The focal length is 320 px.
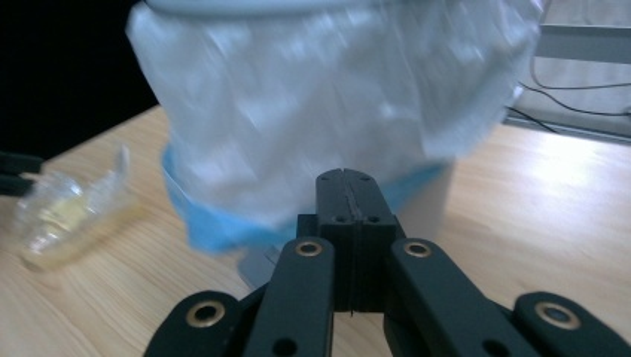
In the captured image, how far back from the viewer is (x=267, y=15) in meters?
0.130

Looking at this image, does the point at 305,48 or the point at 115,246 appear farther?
the point at 115,246

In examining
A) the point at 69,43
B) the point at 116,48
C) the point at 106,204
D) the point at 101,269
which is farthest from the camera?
the point at 116,48

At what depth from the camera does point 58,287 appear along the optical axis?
0.335 meters

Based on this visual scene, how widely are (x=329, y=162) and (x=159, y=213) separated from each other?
0.331 m

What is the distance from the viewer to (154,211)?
41.2 centimetres

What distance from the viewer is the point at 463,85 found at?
0.163 meters

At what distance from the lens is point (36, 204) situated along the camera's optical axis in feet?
1.261

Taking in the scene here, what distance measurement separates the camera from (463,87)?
16.4 centimetres

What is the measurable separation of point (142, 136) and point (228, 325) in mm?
614

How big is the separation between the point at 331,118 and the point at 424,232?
0.194 m

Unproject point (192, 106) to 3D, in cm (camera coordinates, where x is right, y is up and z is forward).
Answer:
(-6.0, 3.5, 15.8)

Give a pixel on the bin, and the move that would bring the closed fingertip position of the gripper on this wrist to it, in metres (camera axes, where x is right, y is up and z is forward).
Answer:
(335, 112), offset (0.000, 0.036, 0.031)

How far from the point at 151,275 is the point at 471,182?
0.372 m

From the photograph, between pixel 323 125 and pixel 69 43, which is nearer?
pixel 323 125

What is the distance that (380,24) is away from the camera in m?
0.127

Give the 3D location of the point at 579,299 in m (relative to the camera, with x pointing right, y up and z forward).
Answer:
(0.216, -0.099, 0.262)

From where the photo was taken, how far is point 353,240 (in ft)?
0.261
